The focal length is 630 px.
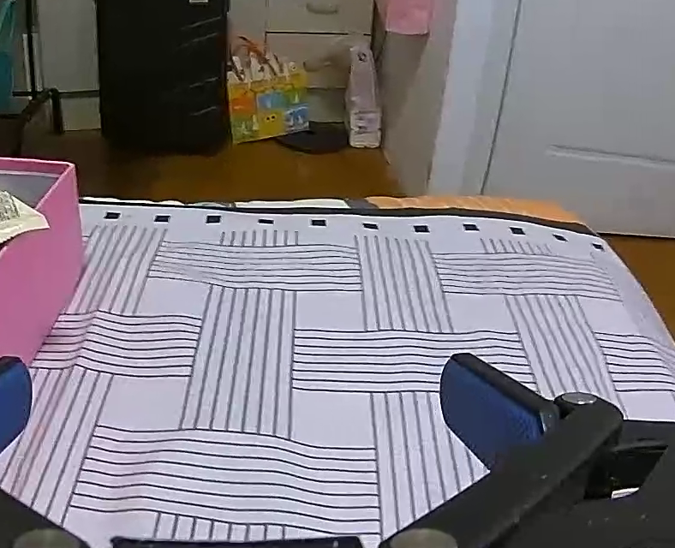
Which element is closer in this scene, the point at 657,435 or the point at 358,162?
the point at 657,435

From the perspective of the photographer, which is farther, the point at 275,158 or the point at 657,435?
the point at 275,158

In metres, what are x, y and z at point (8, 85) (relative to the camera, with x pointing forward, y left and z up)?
(1.571, 0.919, 0.529)

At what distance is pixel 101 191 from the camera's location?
159.3cm

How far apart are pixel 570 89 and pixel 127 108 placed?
1.19m

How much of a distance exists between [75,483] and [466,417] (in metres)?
0.33

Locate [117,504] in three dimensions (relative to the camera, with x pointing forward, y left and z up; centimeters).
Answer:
(36.5, 13.2, -14.7)

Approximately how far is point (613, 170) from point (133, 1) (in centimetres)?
135.8

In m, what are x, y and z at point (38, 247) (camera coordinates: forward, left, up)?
(0.450, 0.227, 0.018)

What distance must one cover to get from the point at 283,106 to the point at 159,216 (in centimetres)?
135.1

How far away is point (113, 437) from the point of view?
40.8 centimetres

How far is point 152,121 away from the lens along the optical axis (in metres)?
1.73

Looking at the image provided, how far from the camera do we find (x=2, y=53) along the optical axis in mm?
1502

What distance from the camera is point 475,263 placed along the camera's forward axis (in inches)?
25.07

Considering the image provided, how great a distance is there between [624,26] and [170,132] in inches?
50.43

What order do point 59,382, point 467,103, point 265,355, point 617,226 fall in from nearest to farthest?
point 59,382, point 265,355, point 467,103, point 617,226

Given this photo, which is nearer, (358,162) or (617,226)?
(617,226)

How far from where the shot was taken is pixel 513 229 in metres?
0.70

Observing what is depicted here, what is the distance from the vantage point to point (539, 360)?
52.0cm

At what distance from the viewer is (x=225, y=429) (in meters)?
0.43

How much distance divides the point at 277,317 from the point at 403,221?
0.22m

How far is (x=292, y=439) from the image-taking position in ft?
1.40

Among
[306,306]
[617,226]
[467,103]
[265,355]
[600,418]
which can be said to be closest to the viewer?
[600,418]
